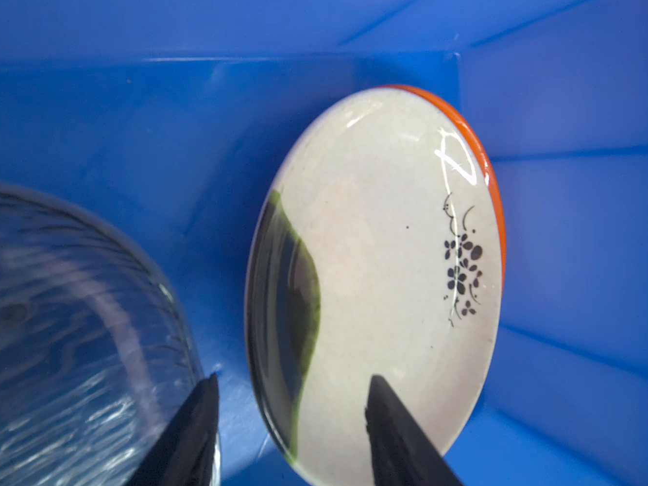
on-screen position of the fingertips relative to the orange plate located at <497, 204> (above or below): below
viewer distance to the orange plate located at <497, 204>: 0.178 m
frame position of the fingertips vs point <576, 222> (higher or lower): lower
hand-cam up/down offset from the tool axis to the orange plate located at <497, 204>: 0.009 m up
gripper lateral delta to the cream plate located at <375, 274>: 0.039 m right
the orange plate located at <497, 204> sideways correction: 0.113 m right
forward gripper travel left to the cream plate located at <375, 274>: 0.060 m
